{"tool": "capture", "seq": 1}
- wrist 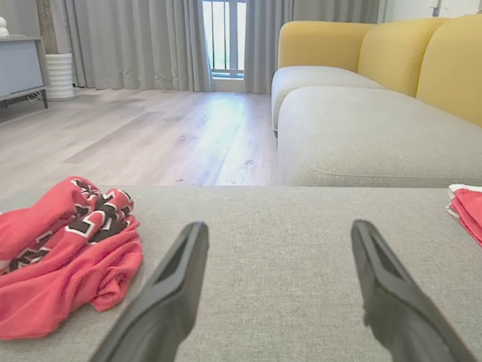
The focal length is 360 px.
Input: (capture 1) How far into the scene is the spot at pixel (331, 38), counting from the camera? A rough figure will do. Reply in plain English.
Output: Looks like 2.7 meters.
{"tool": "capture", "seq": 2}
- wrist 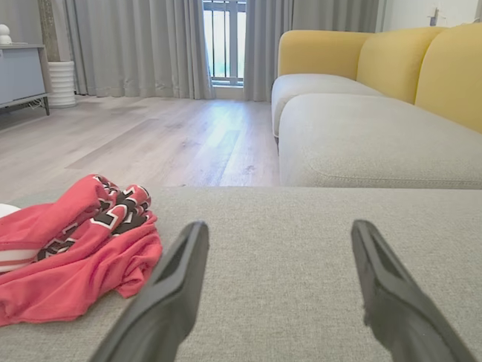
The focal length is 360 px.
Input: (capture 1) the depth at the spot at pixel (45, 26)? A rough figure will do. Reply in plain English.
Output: Somewhere near 3.1 meters.
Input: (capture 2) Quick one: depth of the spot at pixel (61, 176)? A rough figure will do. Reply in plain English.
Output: Close to 1.6 meters.
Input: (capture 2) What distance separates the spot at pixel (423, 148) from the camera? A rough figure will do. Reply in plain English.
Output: Depth: 0.8 meters.
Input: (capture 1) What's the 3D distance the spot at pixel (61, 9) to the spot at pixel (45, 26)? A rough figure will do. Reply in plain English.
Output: It comes to 0.5 meters.
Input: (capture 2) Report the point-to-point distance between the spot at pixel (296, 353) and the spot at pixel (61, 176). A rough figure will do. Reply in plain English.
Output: About 1.6 meters, straight-line.
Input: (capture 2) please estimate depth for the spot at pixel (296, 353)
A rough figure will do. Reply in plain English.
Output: Close to 0.2 meters.
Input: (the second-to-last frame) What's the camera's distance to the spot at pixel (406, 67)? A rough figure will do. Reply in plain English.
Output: Depth: 1.7 meters.
